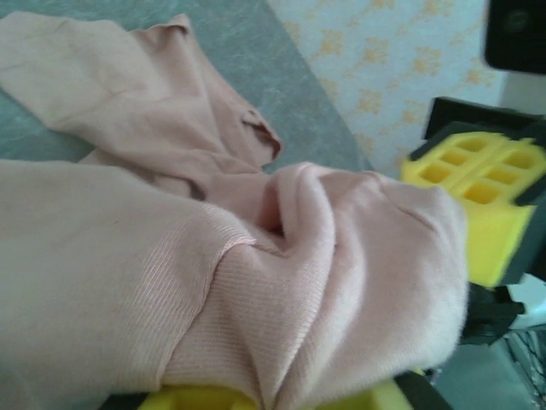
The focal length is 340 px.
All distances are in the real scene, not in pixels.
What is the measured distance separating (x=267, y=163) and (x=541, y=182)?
314 mm

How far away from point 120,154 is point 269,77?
333 mm

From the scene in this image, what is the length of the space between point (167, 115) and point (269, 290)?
0.244 metres

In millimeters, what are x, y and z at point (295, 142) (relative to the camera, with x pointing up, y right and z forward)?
(93, 39, 491)

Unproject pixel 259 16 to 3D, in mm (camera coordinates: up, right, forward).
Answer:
(329, -16, 581)

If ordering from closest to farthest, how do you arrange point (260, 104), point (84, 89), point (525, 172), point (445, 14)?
point (525, 172) < point (84, 89) < point (260, 104) < point (445, 14)

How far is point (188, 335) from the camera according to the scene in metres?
0.065

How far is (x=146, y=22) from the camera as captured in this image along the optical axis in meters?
0.379

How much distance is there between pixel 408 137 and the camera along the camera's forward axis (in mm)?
673

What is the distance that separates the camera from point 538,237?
0.403 feet

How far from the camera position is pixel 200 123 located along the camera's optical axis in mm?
296

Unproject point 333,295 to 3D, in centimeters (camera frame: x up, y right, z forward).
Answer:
(-1.9, 1.3, 6.9)

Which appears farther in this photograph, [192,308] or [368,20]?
[368,20]

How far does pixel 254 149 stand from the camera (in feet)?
1.296

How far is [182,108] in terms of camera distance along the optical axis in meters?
0.286

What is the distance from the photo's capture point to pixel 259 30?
55.9 centimetres

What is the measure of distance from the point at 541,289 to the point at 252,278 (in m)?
0.414

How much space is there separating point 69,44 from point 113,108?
0.080m

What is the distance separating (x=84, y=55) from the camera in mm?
284

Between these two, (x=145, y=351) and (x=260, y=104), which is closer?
(x=145, y=351)

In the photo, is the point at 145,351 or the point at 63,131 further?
the point at 63,131

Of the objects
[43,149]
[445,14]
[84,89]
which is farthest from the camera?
[445,14]
